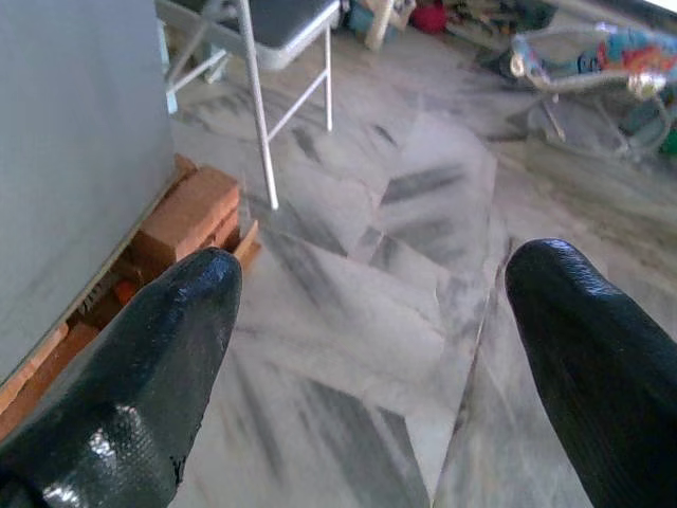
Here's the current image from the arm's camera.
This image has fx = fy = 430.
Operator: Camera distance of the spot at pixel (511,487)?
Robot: 801 mm
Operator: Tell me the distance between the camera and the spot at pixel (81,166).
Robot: 513 mm
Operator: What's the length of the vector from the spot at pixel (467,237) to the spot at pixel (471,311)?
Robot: 243 mm
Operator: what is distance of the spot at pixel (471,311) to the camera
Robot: 1028 mm
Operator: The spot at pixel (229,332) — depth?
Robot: 95 mm
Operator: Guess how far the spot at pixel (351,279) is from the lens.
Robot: 1005 mm
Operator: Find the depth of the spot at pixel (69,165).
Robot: 489 mm
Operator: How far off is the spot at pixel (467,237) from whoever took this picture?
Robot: 1182 mm
